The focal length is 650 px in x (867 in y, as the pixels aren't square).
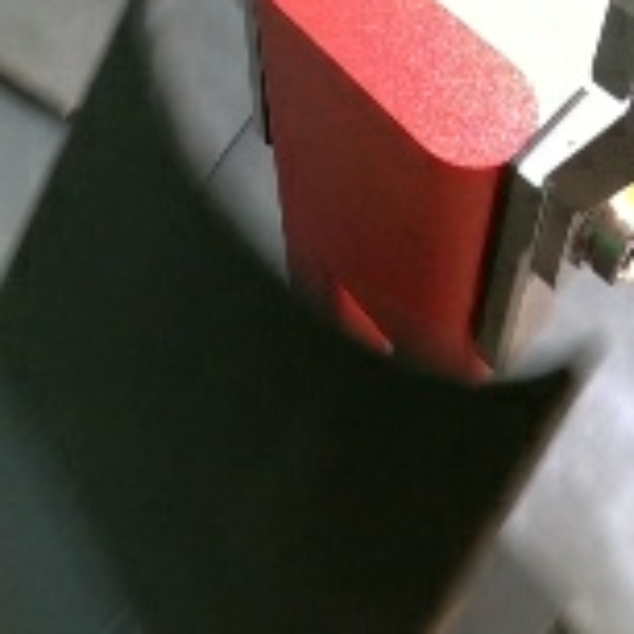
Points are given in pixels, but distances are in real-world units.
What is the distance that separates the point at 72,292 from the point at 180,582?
5.8 centimetres

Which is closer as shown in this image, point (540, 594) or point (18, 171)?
point (540, 594)

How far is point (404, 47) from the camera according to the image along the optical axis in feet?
0.52

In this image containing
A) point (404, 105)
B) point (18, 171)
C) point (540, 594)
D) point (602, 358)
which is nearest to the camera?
point (404, 105)

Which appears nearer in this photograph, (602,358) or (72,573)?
(72,573)

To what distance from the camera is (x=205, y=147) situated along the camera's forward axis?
18.45 inches

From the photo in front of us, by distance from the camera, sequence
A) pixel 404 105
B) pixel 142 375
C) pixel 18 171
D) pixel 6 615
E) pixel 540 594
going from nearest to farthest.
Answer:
pixel 6 615, pixel 142 375, pixel 404 105, pixel 540 594, pixel 18 171

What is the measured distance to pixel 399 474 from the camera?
95mm

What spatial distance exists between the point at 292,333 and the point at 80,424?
54mm

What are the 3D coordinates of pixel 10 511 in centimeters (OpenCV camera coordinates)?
(-5.5, 2.7, 11.9)

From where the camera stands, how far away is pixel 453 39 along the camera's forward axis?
158 mm

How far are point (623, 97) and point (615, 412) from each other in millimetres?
254

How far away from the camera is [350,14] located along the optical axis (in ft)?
0.54

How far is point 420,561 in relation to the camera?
3.57 inches

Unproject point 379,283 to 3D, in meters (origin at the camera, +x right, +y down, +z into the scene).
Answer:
(0.018, -0.007, 0.186)

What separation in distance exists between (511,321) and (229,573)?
0.09 metres

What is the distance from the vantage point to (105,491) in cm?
12.8

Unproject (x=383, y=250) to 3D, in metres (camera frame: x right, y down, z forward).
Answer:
(0.018, -0.013, 0.175)

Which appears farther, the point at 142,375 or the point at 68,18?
the point at 68,18

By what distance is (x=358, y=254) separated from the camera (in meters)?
0.19

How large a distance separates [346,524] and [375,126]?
8.2cm

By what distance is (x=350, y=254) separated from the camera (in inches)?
7.58

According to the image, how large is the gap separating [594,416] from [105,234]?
29.1cm
